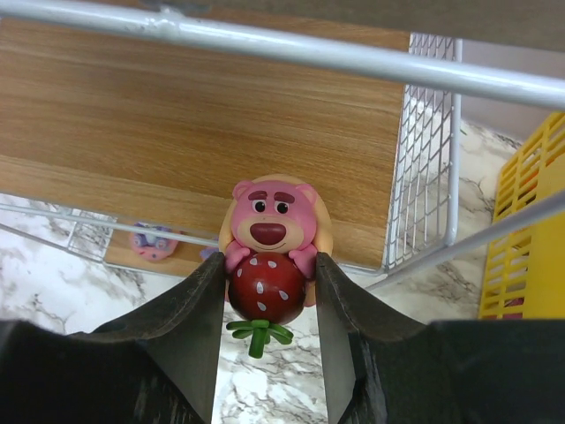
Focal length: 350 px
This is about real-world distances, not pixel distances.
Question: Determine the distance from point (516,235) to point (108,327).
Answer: around 40.9 centimetres

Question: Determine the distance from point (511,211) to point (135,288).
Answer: around 46.1 centimetres

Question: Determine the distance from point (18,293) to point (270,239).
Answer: around 45.3 centimetres

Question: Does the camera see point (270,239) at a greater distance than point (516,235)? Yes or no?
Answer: no

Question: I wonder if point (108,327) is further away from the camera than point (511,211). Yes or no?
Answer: no

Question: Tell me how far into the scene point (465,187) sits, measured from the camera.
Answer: around 46.6 centimetres

